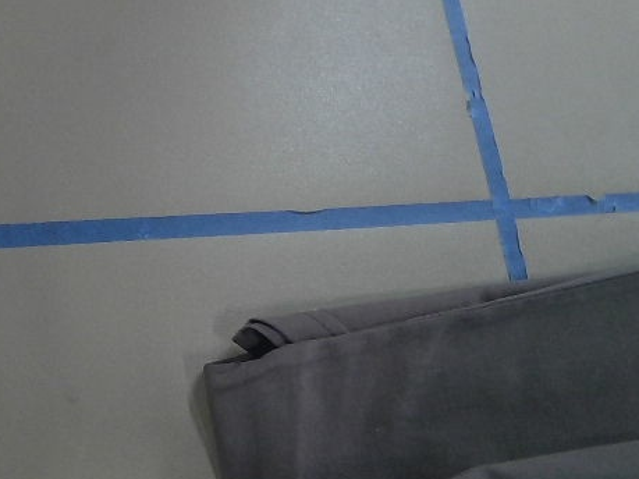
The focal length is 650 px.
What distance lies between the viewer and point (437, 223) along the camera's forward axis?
30.2 centimetres

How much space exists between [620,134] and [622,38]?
61mm

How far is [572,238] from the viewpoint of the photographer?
31.8 cm

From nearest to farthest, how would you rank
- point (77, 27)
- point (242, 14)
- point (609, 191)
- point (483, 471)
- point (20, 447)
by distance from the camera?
1. point (20, 447)
2. point (483, 471)
3. point (77, 27)
4. point (242, 14)
5. point (609, 191)

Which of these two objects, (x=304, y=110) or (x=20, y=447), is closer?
(x=20, y=447)

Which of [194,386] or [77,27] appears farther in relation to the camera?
[77,27]

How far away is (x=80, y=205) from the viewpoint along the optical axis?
261 mm

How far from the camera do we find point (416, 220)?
0.299m

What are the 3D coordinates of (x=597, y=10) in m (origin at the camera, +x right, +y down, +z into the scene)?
(0.152, -0.125, 0.372)

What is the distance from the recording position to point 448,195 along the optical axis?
308 millimetres

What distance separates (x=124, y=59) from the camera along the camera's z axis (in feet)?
0.941

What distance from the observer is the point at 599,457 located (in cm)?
28.1

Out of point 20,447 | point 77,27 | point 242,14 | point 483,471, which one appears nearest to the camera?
point 20,447

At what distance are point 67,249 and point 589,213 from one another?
243mm

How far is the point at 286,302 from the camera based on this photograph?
10.63 inches

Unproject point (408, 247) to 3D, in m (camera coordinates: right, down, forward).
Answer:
(0.040, 0.004, 0.294)

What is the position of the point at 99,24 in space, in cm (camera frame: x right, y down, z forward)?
(-9.9, -9.7, 28.9)

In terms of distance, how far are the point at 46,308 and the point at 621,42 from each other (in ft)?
1.066

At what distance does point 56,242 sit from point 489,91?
0.219 metres

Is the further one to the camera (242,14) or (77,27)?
(242,14)

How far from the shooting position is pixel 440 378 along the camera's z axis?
0.275m

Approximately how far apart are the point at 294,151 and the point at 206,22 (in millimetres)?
74

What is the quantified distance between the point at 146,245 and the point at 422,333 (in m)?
0.121
